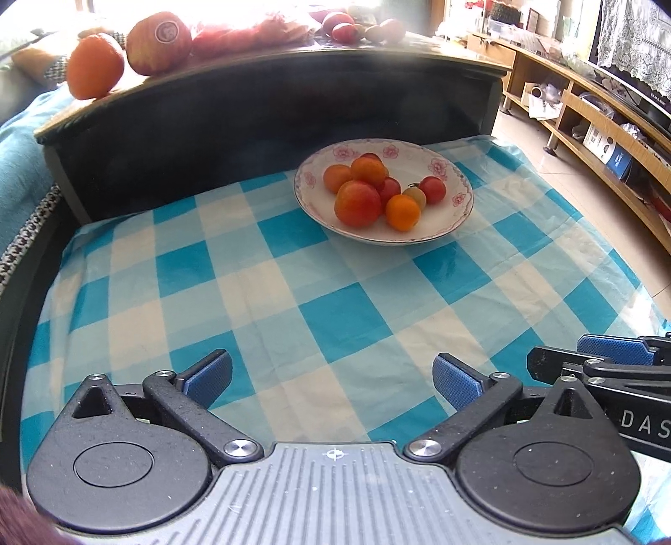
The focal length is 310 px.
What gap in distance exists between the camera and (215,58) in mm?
265

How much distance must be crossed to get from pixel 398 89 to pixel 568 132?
3.594ft

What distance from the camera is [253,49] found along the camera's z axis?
0.919 feet

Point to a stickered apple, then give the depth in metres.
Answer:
(158, 42), 0.209 metres

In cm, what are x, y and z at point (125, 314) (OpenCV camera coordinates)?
(-18.2, 2.6, 22.9)

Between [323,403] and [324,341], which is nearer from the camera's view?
[323,403]

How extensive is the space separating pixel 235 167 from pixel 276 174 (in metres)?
0.050

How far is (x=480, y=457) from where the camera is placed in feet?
0.175

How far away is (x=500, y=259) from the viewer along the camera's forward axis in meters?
0.269

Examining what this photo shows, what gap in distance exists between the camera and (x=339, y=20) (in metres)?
0.308

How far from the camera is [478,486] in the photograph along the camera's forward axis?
0.045 meters

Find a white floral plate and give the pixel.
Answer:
(444,229)

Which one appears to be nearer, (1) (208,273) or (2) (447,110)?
(1) (208,273)

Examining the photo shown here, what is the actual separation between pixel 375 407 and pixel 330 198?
8.04 inches

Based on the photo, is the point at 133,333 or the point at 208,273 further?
the point at 208,273

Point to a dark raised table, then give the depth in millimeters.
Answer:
(251,105), 289 millimeters

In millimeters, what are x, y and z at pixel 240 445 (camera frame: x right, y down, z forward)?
(-21, 36, 62)

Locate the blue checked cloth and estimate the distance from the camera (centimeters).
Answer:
(293, 293), 25.1 centimeters

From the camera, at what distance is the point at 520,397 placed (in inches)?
3.17

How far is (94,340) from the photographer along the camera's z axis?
0.688ft

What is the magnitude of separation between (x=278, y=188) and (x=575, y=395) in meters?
0.332
